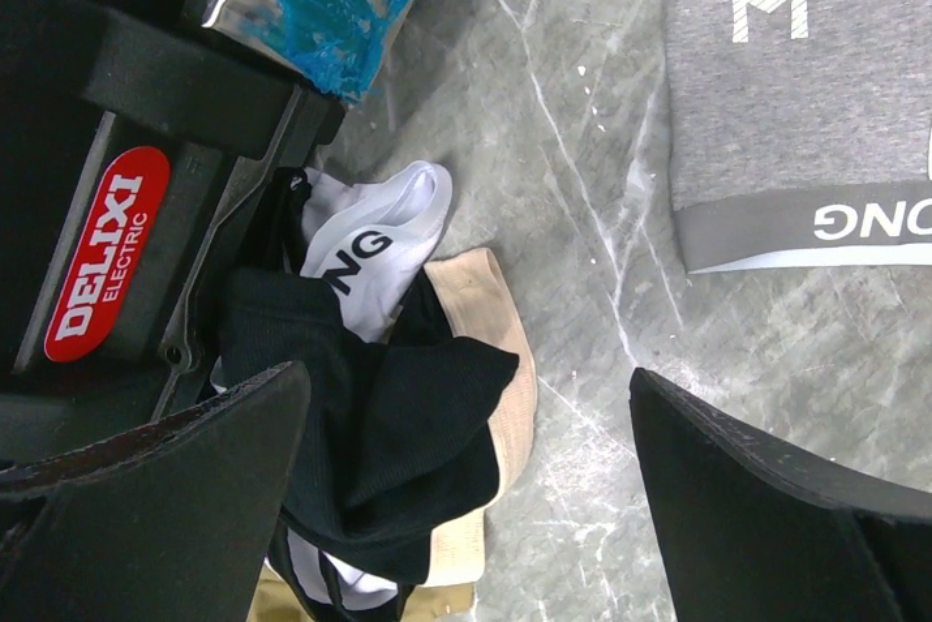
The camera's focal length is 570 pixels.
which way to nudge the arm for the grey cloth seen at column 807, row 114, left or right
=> right
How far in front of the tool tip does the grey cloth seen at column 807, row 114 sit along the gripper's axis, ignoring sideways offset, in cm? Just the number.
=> 16.4
